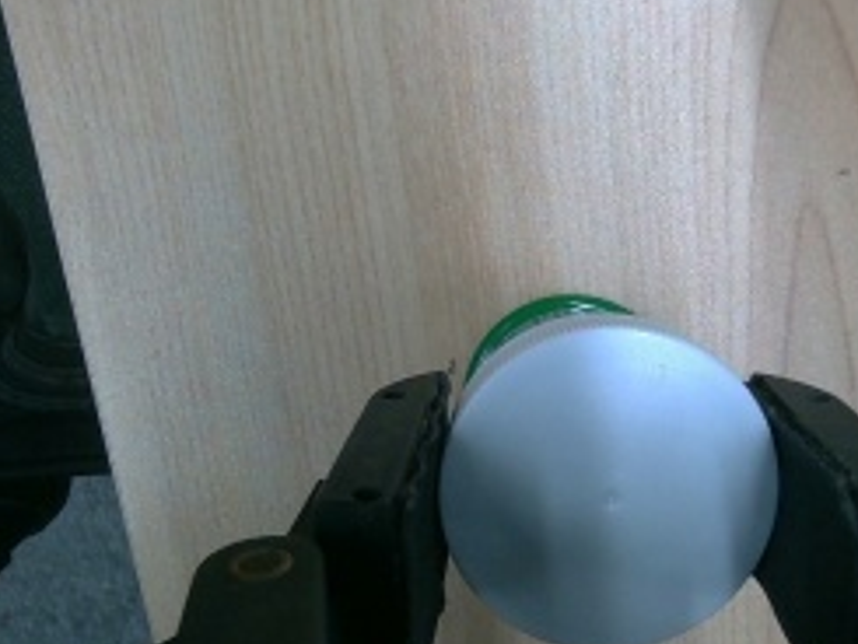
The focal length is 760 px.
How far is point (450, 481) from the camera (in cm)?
8.1
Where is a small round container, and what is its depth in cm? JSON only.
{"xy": [607, 470], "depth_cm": 7.9}
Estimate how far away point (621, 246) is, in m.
0.137
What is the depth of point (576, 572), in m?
0.081
